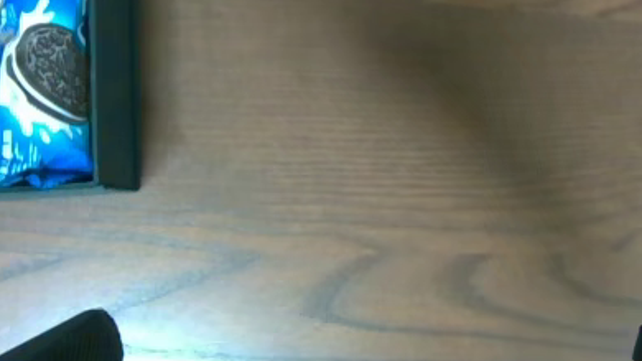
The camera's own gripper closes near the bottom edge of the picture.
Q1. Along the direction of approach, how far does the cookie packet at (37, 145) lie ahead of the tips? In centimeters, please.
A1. Roughly 14.1 centimeters ahead of the tips.

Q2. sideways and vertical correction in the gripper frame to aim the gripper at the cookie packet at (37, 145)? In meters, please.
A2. Move 0.149 meters to the left and 0.023 meters down.

